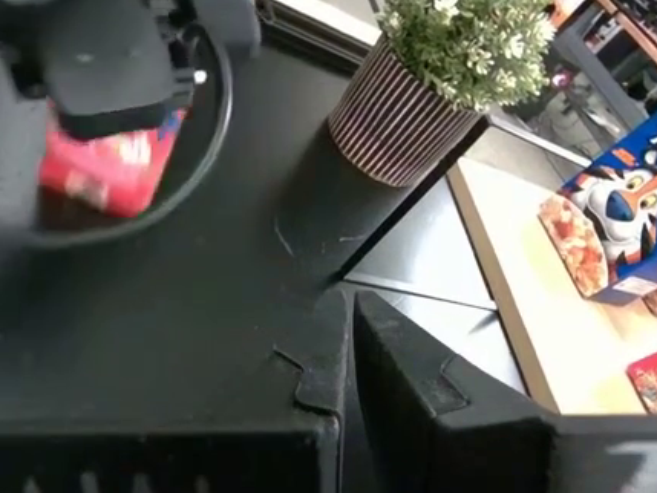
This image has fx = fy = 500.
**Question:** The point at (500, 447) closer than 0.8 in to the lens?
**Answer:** Nope.

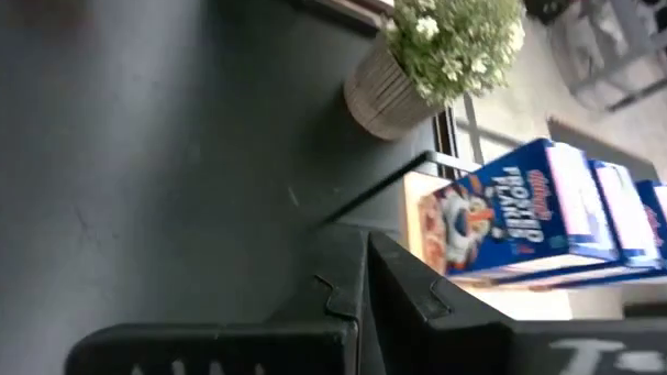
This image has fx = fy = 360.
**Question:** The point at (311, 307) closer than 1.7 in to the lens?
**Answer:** Nope.

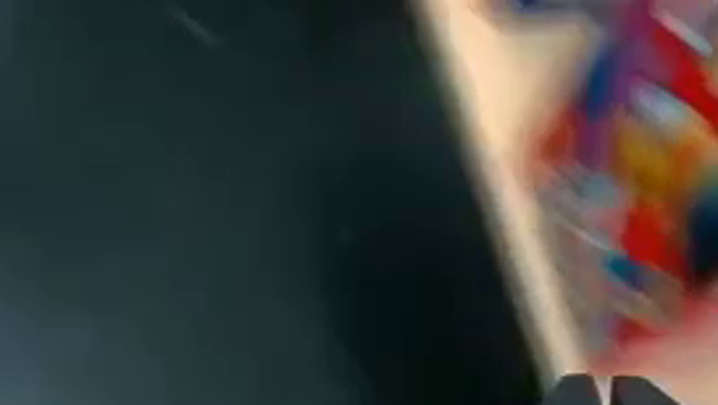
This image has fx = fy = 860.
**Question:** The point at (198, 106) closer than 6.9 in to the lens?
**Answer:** Nope.

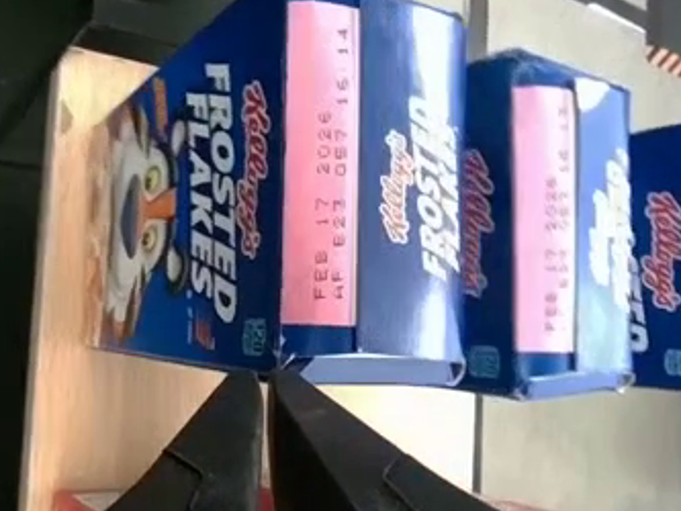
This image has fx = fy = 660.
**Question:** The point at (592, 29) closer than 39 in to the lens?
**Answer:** Nope.

